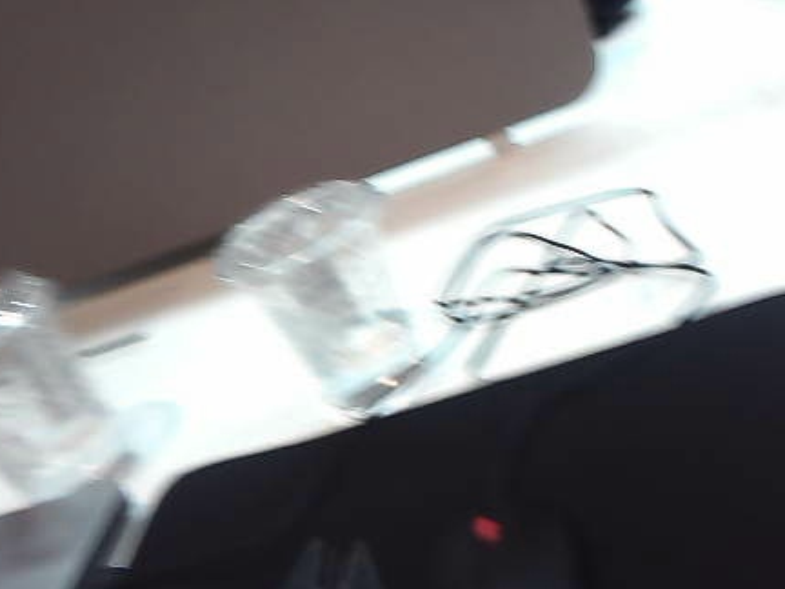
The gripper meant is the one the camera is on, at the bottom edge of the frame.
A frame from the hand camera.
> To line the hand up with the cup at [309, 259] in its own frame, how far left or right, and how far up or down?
You'd move 1.9 inches left and 4.9 inches down.
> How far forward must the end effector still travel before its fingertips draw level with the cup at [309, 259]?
10.7 inches from the fingertips.
